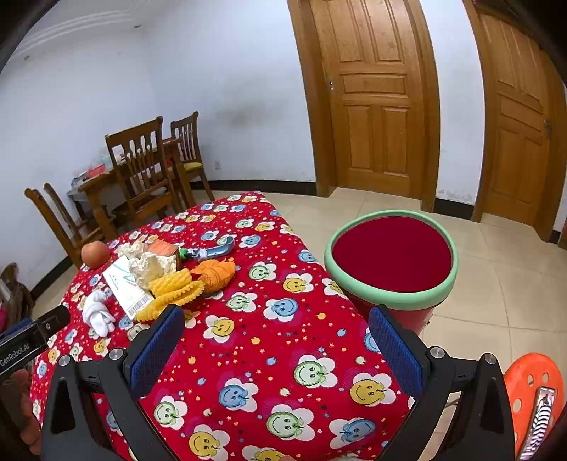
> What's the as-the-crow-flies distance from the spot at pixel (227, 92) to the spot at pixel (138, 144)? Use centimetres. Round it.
about 108 centimetres
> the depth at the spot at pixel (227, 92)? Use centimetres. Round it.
about 164 centimetres
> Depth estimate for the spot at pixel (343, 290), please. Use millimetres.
about 301 millimetres
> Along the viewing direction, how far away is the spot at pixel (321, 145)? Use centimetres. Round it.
about 156 centimetres
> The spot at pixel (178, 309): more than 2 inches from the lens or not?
yes
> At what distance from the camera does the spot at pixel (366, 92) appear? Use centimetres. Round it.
about 131 centimetres
